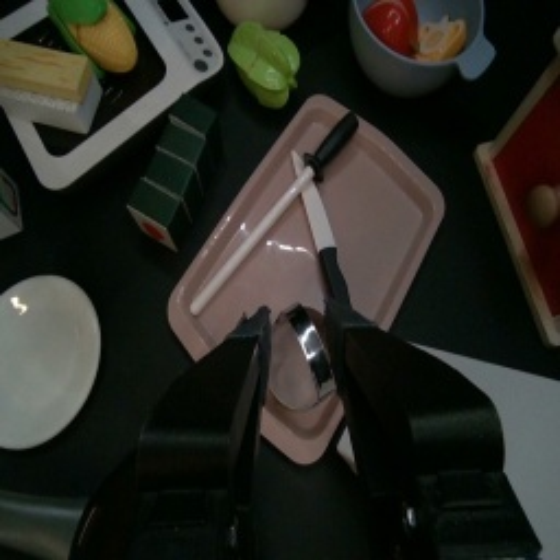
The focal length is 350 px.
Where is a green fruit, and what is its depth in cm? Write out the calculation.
Pixel: (267, 62)
Edges: (227, 51), (296, 79)
Size in pixels = √((296 - 227)² + (79 - 51)²) = 74 px
Real size ≈ 6.9 cm
Distance = focal length × real size / size in pixels = 350 × 6.9 / 74 = 32.6 cm
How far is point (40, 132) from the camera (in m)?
0.282
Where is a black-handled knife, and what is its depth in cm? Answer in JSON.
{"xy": [324, 149], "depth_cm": 30.6}
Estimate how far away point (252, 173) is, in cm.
32.2
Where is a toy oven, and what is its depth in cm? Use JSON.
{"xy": [189, 36], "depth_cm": 32.4}
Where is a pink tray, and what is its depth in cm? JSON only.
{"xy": [405, 208], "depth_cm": 31.2}
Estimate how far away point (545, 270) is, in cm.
27.8
